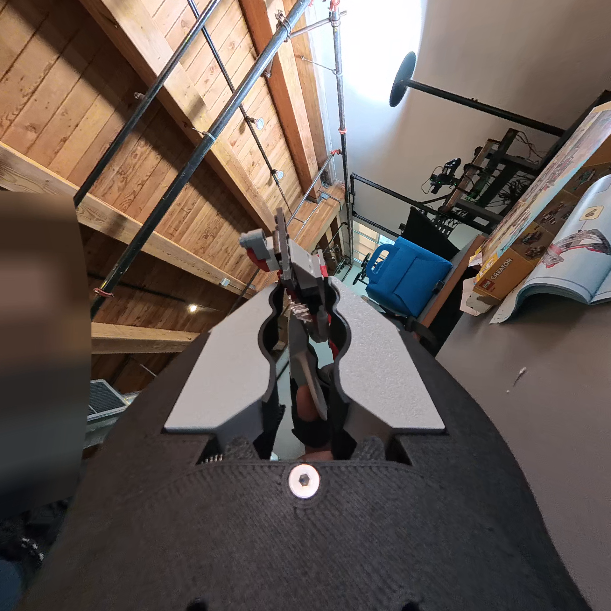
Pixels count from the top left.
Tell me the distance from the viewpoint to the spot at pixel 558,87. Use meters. About 2.102 m.
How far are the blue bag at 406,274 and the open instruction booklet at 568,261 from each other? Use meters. About 0.956 m.
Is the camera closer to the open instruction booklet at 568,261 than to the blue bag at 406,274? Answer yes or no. Yes.
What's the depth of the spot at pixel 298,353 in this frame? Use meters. About 0.193 m.
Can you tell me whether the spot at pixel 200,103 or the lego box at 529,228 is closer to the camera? The lego box at 529,228.
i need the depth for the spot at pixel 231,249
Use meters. About 4.300 m.
